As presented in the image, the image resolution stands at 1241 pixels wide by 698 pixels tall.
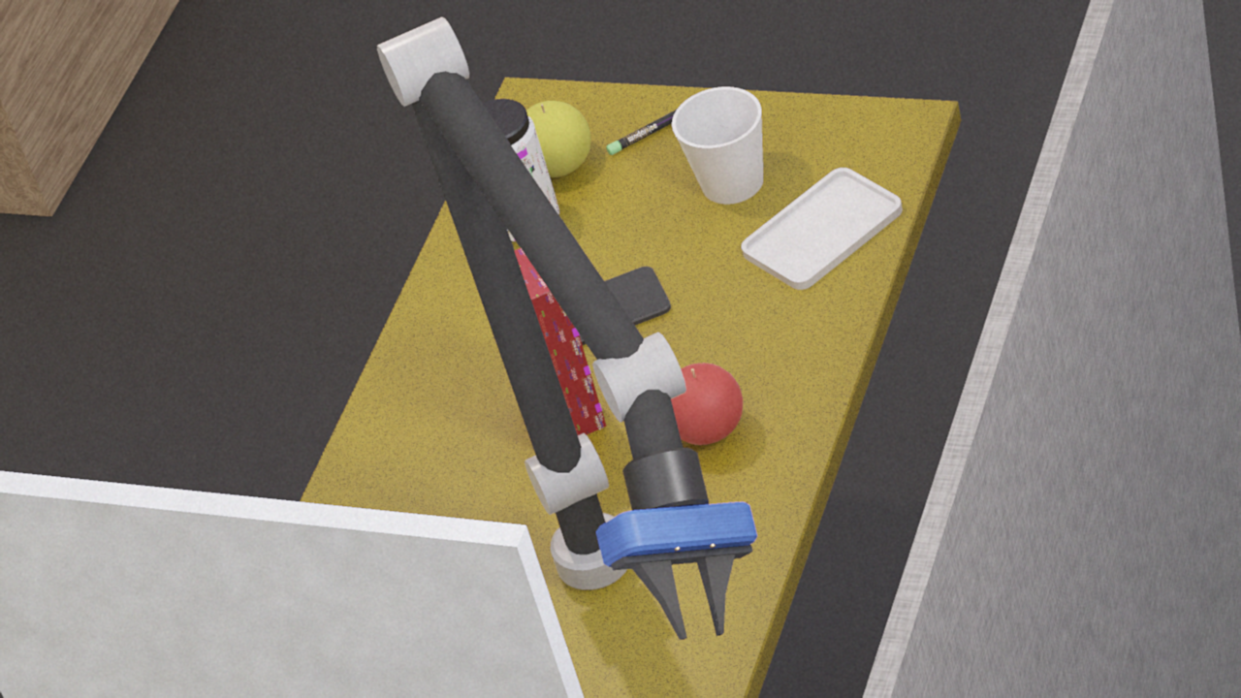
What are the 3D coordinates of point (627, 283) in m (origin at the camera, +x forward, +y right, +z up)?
(3.383, 0.007, 0.065)

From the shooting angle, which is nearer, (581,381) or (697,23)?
(581,381)

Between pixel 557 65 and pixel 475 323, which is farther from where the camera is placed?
pixel 557 65

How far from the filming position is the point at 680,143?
11.203ft

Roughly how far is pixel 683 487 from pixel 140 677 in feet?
1.507

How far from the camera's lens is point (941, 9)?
477.9 centimetres

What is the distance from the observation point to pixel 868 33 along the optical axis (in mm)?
4775

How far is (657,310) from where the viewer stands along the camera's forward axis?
334.7 cm

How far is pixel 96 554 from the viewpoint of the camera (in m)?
2.612

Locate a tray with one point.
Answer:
(821, 228)

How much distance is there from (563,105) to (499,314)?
2.057ft

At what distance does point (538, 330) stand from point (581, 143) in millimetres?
580

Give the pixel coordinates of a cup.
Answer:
(722,142)

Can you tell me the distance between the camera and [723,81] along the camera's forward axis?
4.765 meters

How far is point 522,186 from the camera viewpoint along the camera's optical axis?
108.43 inches

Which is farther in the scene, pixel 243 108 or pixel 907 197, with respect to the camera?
pixel 243 108

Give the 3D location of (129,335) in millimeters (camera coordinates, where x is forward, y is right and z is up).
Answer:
(4645, -669, 18)

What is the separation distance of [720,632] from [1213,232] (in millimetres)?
965

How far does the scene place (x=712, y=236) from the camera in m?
3.419
